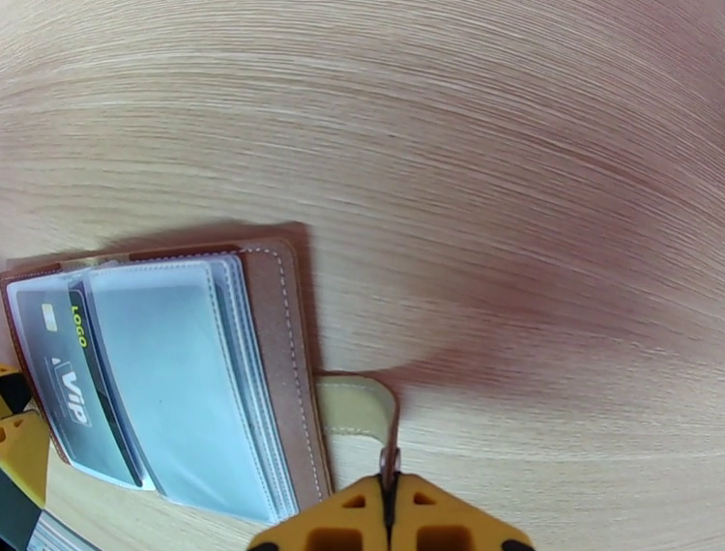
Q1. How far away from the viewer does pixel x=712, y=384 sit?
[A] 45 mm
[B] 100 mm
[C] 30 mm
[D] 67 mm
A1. B

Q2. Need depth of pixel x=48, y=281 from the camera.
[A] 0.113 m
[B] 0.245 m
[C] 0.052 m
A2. A

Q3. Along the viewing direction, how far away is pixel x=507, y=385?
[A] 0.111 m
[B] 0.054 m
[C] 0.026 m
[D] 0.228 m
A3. A

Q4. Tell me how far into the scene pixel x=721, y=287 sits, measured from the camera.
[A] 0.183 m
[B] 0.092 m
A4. B

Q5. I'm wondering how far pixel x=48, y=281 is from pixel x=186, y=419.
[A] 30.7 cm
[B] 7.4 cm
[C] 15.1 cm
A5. B

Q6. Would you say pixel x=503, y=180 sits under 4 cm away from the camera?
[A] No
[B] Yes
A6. A

